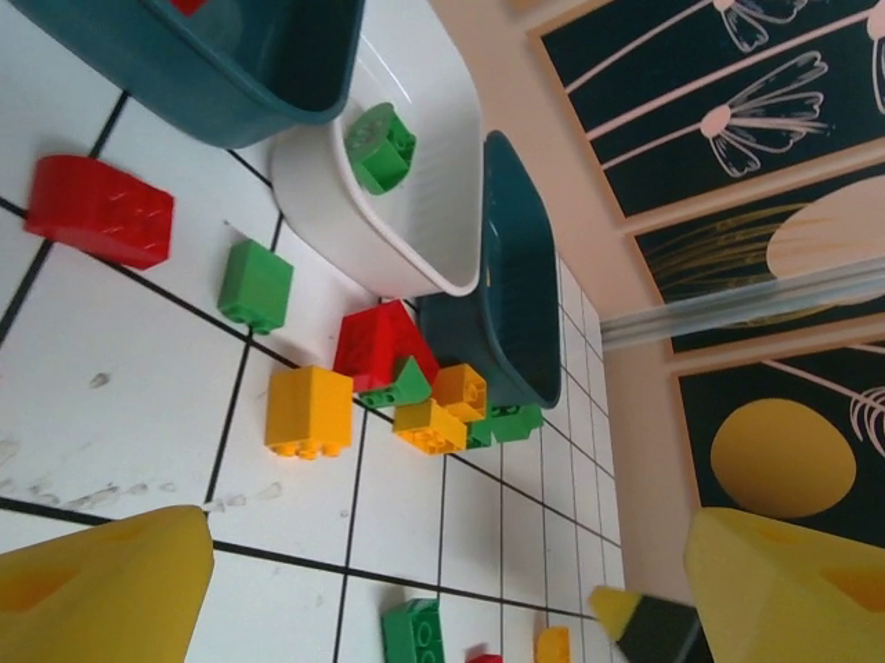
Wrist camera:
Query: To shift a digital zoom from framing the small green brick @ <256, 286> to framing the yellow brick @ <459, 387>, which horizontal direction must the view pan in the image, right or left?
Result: right
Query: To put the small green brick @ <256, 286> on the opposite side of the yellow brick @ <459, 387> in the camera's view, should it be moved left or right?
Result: right
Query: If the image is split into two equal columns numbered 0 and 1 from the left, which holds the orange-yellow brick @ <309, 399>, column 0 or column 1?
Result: column 0
